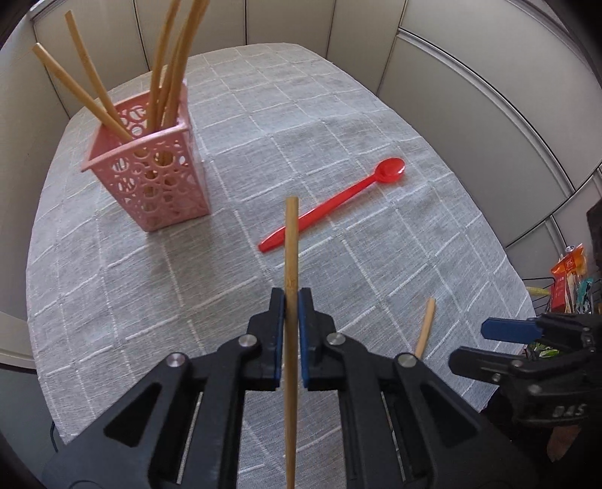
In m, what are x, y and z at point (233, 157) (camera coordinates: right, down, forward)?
(-0.062, -0.085, 0.235)

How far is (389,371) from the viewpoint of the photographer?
0.06 meters

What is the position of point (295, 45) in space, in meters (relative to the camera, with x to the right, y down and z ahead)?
(0.012, -0.464, 0.426)

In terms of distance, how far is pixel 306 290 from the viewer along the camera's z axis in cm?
10.4

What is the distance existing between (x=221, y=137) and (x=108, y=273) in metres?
0.19

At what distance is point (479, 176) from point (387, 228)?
0.57 m

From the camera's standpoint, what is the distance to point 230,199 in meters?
0.21

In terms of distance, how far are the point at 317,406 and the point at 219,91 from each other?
411 millimetres

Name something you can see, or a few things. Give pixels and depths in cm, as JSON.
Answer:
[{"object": "table", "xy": [376, 113], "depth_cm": 29.6}, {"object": "chopstick", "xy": [291, 241], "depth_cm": 11.3}, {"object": "matt pink perforated plastic basket", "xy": [151, 177], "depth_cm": 13.9}]

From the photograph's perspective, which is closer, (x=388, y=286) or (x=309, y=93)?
(x=388, y=286)

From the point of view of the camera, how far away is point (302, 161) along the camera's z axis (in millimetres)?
238

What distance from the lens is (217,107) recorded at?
0.918 feet

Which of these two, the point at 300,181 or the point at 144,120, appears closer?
the point at 144,120

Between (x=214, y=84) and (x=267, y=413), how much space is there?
43.7 cm

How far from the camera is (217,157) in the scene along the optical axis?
23.4cm

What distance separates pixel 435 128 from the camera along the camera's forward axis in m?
0.58

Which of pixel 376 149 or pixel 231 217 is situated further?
pixel 376 149

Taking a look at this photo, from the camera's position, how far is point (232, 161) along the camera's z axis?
232 millimetres
